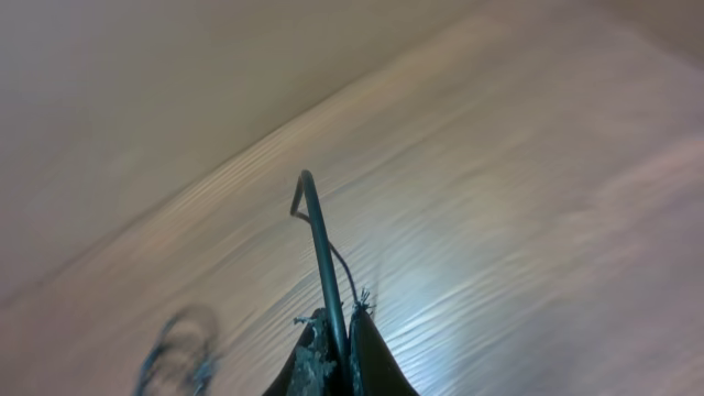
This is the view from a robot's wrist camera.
Measured in 3D, the distance from the point at <360, 160> to the point at <471, 270> is 23 cm.
Along the camera's viewing axis, the point at <360, 160> is 55 cm out.
Of the pair the point at <471, 270> and the point at <444, 166>, the one farther out is the point at <444, 166>.
The range from the camera to the point at <576, 173> is 46 cm.
